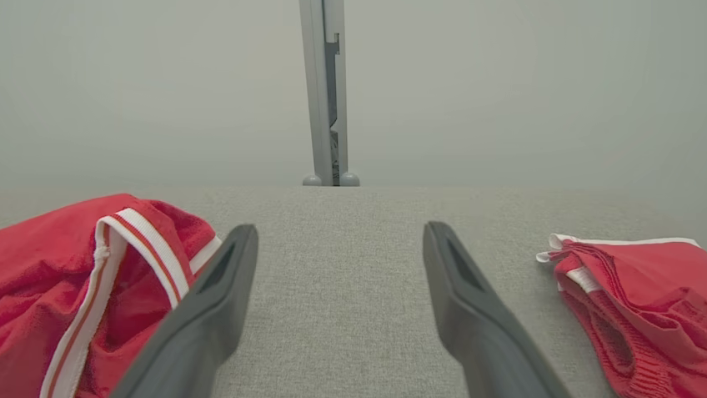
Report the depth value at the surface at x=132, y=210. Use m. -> The surface at x=132, y=210 is at a depth of 0.204 m.
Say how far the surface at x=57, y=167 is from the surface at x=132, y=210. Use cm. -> The real-world distance between the surface at x=57, y=167 and the surface at x=132, y=210 is approximately 80.3 cm.
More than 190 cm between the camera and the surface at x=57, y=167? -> no
